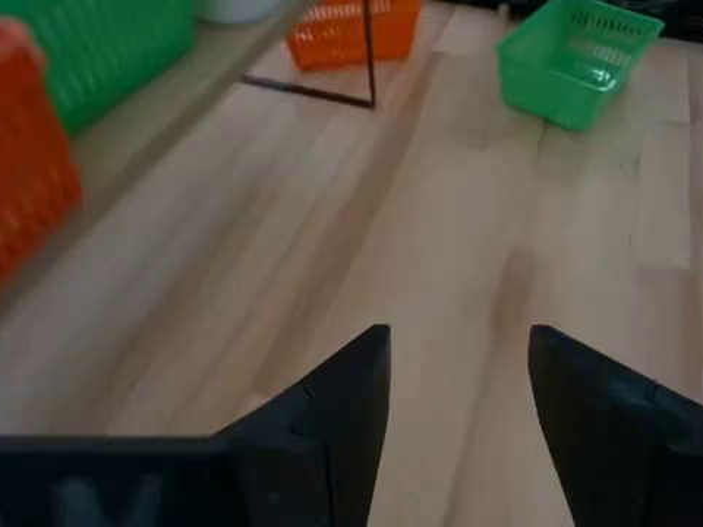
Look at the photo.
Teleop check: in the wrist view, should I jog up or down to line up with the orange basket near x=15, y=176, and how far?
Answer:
up: 31 millimeters
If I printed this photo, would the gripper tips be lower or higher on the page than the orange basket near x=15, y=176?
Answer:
lower
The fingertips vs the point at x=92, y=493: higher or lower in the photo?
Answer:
higher
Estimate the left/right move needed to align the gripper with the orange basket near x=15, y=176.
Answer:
left: 143 millimeters
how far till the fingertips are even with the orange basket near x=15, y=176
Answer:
57 millimeters
